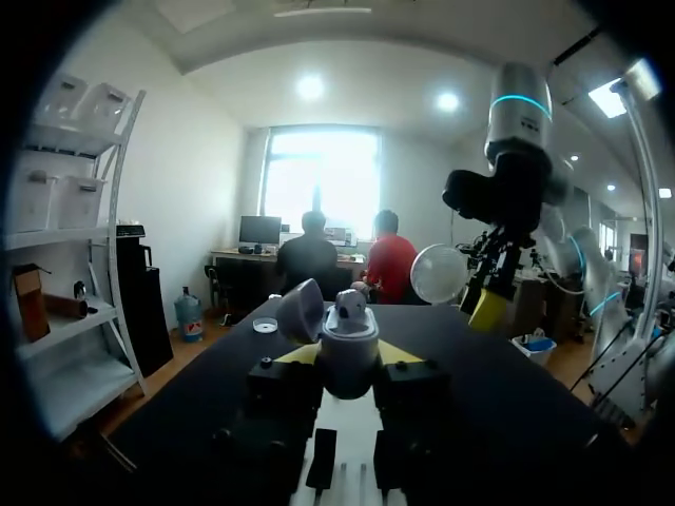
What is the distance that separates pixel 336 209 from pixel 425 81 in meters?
1.951

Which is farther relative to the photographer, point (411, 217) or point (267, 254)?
point (411, 217)

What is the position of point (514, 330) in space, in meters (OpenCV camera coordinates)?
(1.339, 0.584, 1.345)

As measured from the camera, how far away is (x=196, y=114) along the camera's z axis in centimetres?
155.0

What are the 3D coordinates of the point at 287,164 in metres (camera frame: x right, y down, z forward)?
(-0.848, -1.312, 2.860)

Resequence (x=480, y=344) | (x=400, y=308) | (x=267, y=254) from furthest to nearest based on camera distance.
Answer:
(x=267, y=254), (x=400, y=308), (x=480, y=344)

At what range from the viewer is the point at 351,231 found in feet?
9.164

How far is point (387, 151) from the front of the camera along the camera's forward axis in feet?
9.097

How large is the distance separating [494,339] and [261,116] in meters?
3.239

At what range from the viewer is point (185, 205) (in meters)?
1.750

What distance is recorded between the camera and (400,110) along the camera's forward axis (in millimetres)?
2214

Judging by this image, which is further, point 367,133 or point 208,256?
point 367,133

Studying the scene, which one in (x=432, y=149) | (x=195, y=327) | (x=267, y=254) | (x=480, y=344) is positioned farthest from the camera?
(x=432, y=149)

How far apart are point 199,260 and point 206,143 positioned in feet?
4.356

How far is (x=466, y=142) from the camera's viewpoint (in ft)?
8.472

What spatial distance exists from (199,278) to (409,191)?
111.87 inches

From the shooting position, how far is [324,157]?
283.0cm

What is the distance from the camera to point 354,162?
2.824m

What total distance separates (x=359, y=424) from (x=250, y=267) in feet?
8.434

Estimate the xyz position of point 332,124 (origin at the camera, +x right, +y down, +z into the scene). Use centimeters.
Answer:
(-20.8, -186.8, 271.4)

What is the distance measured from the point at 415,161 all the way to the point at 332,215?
1.373 m

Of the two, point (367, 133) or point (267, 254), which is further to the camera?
point (367, 133)

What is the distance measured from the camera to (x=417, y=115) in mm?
2259
